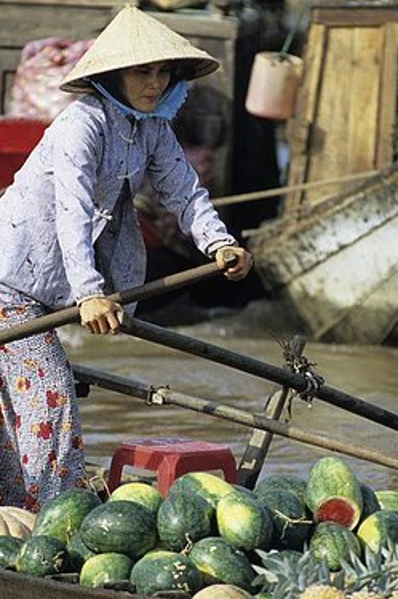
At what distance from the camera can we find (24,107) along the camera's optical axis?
17.7m

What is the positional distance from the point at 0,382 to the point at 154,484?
59 cm

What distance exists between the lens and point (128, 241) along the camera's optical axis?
9856 mm

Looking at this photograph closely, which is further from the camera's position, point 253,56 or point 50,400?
point 253,56

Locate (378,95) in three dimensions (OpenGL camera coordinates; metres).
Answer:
(0.99, 1.13, -17.20)

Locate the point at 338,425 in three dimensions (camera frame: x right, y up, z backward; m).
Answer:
(0.64, -0.58, -14.41)

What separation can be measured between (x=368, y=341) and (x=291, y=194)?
1.12 meters

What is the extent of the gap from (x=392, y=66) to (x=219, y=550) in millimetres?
9112

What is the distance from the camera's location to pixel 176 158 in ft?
32.7

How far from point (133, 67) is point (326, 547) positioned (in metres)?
1.79

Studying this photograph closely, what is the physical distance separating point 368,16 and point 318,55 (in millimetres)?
351

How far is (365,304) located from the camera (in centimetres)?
1701

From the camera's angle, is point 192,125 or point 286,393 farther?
point 192,125

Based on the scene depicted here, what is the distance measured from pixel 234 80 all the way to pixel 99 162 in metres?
8.75

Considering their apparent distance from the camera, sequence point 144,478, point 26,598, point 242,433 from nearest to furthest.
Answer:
point 26,598 < point 144,478 < point 242,433

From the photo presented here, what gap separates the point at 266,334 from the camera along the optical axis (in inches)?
703

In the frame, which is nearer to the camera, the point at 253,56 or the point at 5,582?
the point at 5,582

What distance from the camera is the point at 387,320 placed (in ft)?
55.7

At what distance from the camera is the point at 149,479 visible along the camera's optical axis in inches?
391

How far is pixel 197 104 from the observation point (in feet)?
59.3

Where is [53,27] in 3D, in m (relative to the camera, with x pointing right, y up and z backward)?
(-0.85, 1.59, -18.18)

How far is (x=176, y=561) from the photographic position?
8.14 m

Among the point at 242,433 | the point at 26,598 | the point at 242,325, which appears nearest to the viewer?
the point at 26,598
